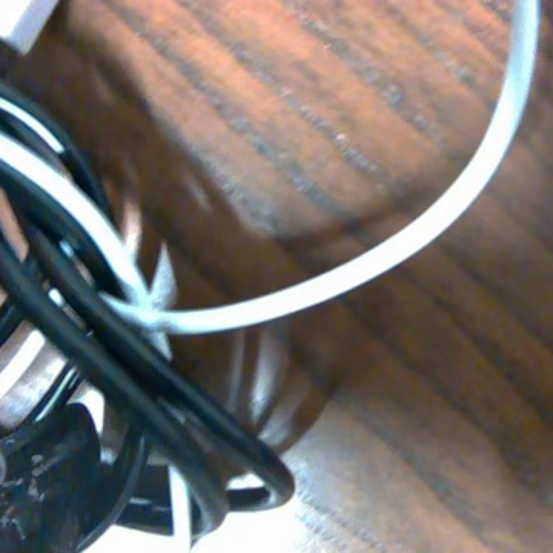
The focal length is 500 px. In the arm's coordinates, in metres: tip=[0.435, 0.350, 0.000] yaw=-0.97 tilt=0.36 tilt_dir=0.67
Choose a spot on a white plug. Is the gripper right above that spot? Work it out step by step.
White plug: at (13, 28)
Where the gripper would land: (337, 447)
Offset right in the picture ≈ -0.059 m
Offset up in the picture ≈ 0.078 m
Picture right, in the arm's axes = (cos(yaw), sin(yaw)) = (cos(-0.97), sin(-0.97)) = (0.565, -0.825)
Picture up, in the arm's axes = (-sin(yaw), cos(yaw)) = (0.825, 0.565)
Move = offset right × picture right + offset up × picture up = -0.059 × (0.565, -0.825) + 0.078 × (0.825, 0.565) = (0.031, 0.093) m
Target = tip + move = (0.435, 0.350) + (0.031, 0.093) = (0.466, 0.443) m
Distance to move = √(0.031² + 0.093²) = 0.098 m
Lined up (within 0.02 m)? 0.098 ≥ 0.02, so no
